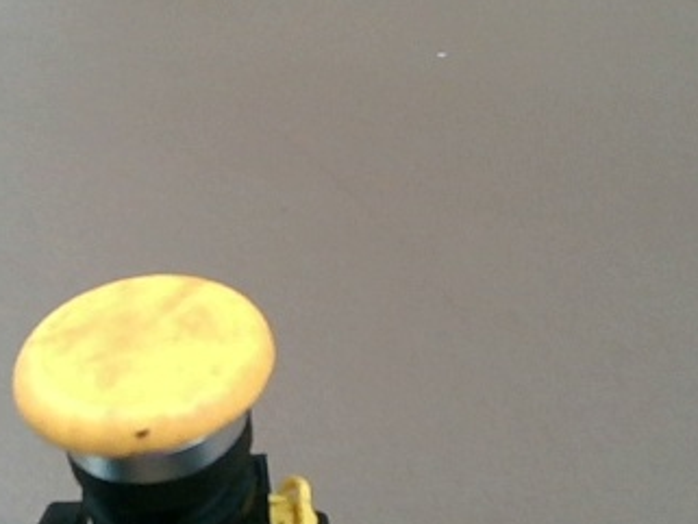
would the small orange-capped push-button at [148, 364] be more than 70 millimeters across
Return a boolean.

false

